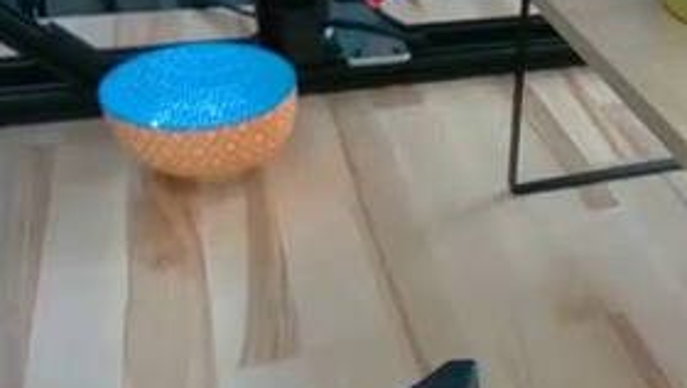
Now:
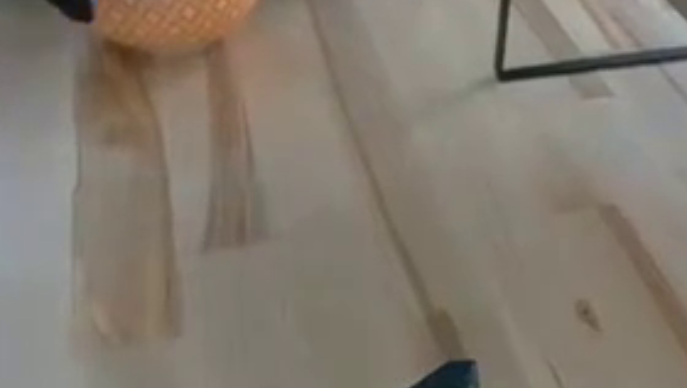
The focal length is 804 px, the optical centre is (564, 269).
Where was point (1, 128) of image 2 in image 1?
[61, 256]
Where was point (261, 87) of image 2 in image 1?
[294, 209]
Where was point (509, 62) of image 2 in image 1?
[521, 176]
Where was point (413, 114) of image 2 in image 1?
[433, 229]
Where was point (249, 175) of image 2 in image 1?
[282, 293]
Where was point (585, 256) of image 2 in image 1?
[592, 362]
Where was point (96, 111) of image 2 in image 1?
[146, 237]
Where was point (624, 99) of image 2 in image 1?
[629, 208]
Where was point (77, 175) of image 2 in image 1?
[128, 298]
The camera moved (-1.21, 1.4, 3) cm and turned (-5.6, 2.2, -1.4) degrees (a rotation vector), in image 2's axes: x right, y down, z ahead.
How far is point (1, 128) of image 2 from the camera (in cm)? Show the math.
Match in image 1: (61, 256)
Lens distortion: too large to triangulate
Depth by eye ≈ 41.3 cm
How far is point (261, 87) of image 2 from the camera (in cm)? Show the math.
Match in image 1: (294, 209)
Lens distortion: small
Corrected for the turn = (294, 209) rotated by (5.6, -2.2, 1.4) degrees = (258, 121)
Disparity in y = 121 − 87 = 34 px
Pixels from centre = 121 − 269 = -148 px
Depth = (focal length × move down − pixels from centre × move ahead) ÷ disparity = (804 × 1.4 − (-148) × 3) ÷ 34 = (1125.6 − (-444)) ÷ 34 = 1569.6 ÷ 34 = 46.2 cm
